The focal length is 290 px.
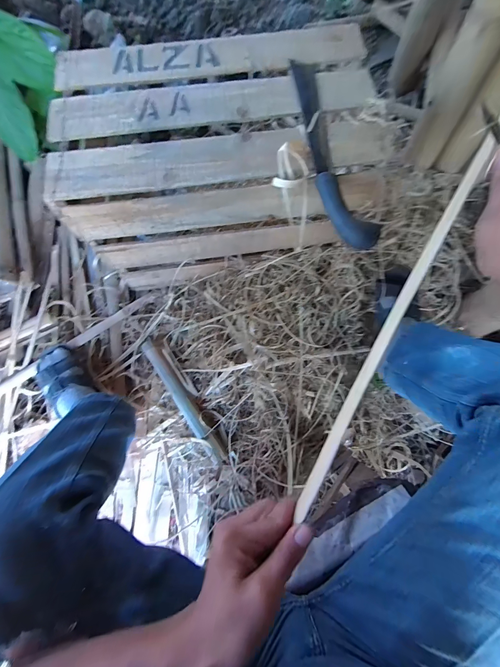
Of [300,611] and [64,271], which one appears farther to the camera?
[64,271]

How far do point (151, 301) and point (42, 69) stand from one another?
62.8 cm

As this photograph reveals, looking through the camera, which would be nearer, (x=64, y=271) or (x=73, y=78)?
(x=73, y=78)

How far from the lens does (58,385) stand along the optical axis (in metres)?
0.69

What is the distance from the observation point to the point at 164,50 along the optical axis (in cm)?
55.2

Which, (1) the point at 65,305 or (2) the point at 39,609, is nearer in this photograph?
(2) the point at 39,609

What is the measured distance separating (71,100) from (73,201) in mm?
198

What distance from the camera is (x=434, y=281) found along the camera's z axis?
700mm

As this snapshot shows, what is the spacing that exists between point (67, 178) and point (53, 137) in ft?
0.29

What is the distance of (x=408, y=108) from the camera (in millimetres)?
906

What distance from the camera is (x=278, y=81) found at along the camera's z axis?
54.4 centimetres

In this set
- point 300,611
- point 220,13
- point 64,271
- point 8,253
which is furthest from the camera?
point 220,13

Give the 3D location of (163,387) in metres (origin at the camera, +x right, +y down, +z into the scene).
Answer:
(-0.233, 0.144, 0.777)

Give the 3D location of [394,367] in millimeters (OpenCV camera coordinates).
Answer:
(306, 72, 616)

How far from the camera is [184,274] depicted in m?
0.77

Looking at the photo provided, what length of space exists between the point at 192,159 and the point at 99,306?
51.5 cm

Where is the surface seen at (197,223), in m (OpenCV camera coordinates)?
(-0.103, -0.217, 0.570)

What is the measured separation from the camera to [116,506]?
0.69 meters

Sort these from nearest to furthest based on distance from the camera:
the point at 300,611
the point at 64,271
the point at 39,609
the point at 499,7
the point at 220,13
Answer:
the point at 39,609 < the point at 300,611 < the point at 499,7 < the point at 64,271 < the point at 220,13

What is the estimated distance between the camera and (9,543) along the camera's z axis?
28.5 centimetres

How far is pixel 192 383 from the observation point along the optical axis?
738 millimetres

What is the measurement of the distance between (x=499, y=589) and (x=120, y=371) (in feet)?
2.52

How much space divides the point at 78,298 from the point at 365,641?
87.9 cm
